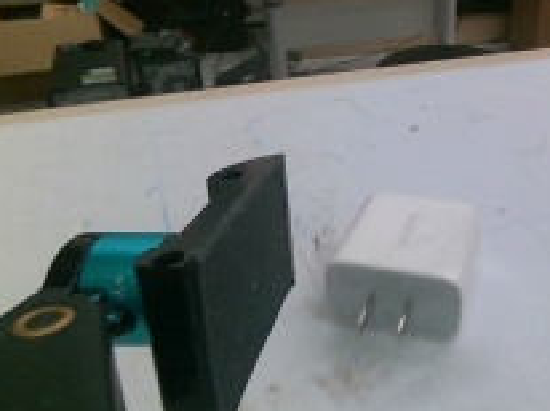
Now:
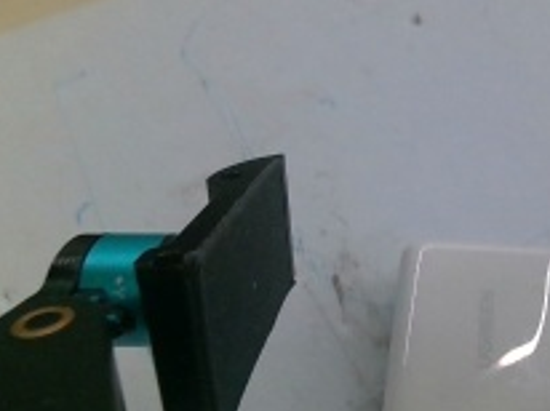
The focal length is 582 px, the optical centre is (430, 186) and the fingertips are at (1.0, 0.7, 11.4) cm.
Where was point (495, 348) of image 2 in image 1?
[411, 238]
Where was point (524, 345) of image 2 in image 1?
[431, 239]
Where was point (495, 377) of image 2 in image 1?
[406, 251]
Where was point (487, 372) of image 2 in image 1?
[402, 248]
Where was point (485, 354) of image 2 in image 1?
[403, 241]
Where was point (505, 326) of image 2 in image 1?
[421, 230]
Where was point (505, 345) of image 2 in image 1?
[418, 238]
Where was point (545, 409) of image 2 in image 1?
[437, 267]
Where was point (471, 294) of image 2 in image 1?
[402, 215]
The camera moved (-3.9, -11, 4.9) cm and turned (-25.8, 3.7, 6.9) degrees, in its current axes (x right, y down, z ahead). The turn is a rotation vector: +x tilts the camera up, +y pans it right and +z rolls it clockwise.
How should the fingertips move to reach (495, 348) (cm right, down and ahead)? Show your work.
Match in image 1: (411, 238)
Lens distortion: small
Corrected for the turn = (411, 238) rotated by (25.8, -3.7, -6.9) degrees = (360, -29)
Shift in y = -29 - 348 = -377 px
Pixels from centre = -29 - 186 = -215 px
Depth = (focal length · move down - pixels from centre · move ahead) / shift = (582 · (-11) - (-215) · 4.9) / (-377) = (-6402 - (-1053.5)) / (-377) = -5348.5 / (-377) = 14.2 cm
Right of the camera = (x - centre x) · depth / focal length = (495 - 430) · 14.2 / 582 = 1.6 cm
Down from the camera = (y - centre y) · depth / focal length = (348 - 186) · 14.2 / 582 = 4.0 cm
From the fingertips = (right, down, depth) - fingertips = (1.6, 4.0, 14.2) - (1.0, 0.7, 11.4) = (0.6, 3.3, 2.8) cm
Between the fingers? no
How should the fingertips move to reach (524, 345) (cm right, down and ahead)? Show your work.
Match in image 1: (431, 239)
Lens distortion: small
Corrected for the turn = (431, 239) rotated by (25.8, -3.7, -6.9) degrees = (382, -30)
Shift in y = -30 - 345 = -375 px
Pixels from centre = -30 - 186 = -216 px
Depth = (focal length · move down - pixels from centre · move ahead) / shift = (582 · (-11) - (-216) · 4.9) / (-375) = (-6402 - (-1058.4)) / (-375) = -5343.6 / (-375) = 14.2 cm
Right of the camera = (x - centre x) · depth / focal length = (524 - 430) · 14.2 / 582 = 2.3 cm
Down from the camera = (y - centre y) · depth / focal length = (345 - 186) · 14.2 / 582 = 3.9 cm
From the fingertips = (right, down, depth) - fingertips = (2.3, 3.9, 14.2) - (1.0, 0.7, 11.4) = (1.3, 3.2, 2.8) cm
Between the fingers? no
